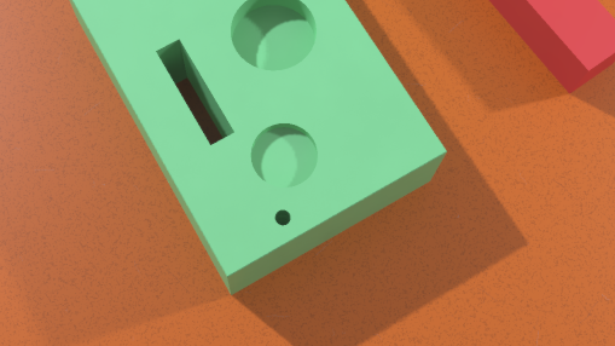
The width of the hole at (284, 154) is 39 millimeters.
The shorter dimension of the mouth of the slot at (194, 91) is 16 millimeters.
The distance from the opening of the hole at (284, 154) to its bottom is 7 millimeters.
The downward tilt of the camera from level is 74°.
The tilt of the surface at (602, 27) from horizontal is 0°.
